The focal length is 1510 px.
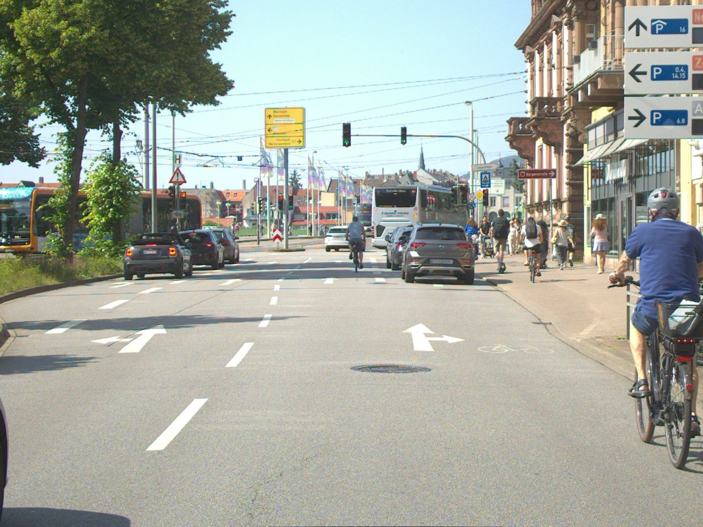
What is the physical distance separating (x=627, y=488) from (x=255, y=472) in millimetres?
2192

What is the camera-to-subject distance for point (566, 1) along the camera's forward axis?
5861 centimetres

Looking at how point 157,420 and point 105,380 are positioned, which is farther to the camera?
point 105,380

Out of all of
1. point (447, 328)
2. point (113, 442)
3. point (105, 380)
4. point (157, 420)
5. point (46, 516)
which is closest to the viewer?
point (46, 516)

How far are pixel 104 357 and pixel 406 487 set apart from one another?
9.09 metres

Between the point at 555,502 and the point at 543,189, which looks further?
the point at 543,189

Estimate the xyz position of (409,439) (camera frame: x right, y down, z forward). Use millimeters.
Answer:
(406, 1220, 10474)

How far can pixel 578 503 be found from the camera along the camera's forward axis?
27.2ft

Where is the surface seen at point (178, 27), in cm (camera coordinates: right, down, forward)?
(-505, -685, 4397)

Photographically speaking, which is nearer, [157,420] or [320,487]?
[320,487]

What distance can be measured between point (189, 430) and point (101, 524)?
3.39 metres

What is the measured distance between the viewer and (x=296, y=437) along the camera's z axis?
10553 millimetres

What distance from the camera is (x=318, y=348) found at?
17.9 meters

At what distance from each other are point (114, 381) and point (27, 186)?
2373 inches

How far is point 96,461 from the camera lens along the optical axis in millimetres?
9561

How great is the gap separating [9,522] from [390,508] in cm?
196

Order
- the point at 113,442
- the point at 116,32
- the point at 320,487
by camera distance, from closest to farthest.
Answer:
1. the point at 320,487
2. the point at 113,442
3. the point at 116,32

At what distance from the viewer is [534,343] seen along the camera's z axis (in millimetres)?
19280

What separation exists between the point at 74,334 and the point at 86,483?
12065 millimetres

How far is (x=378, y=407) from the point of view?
12.2 m

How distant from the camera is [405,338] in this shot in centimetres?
1963

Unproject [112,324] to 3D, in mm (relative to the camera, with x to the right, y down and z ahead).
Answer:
(-3566, 912, 22555)

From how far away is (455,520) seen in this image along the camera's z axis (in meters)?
7.61
